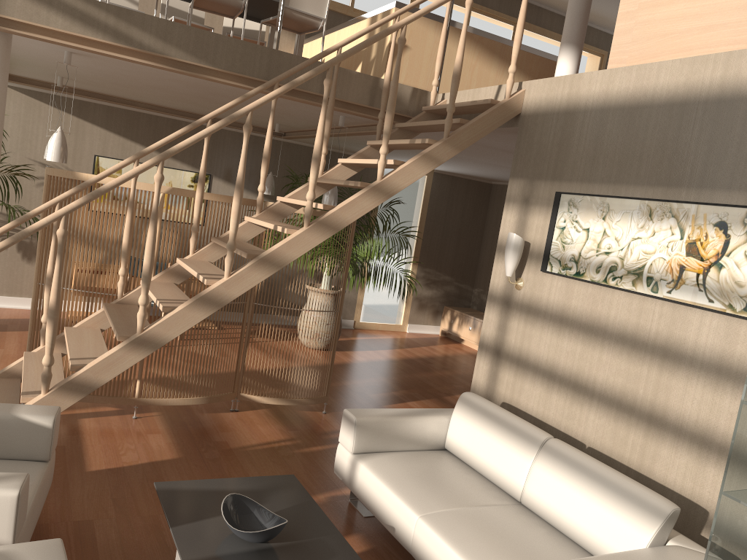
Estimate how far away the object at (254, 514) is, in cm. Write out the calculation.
Endpoints: (223, 500), (279, 533)
Actual span ≈ 26.9 cm
Apparent span = √((279 − 223)² + (533 − 500)²) = 65 px
Focal length ≈ 650 px
Distance = focal length × actual span / apparent span = 650 × 26.9 / 65 = 269.0 cm
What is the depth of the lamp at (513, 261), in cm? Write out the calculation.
Endpoints: (517, 234), (515, 287)
Actual span ≈ 33.8 cm
Apparent span = √((517 − 515)² + (287 − 234)²) = 53 px
Distance = focal length × actual span / apparent span = 650 × 33.8 / 53 = 414.5 cm
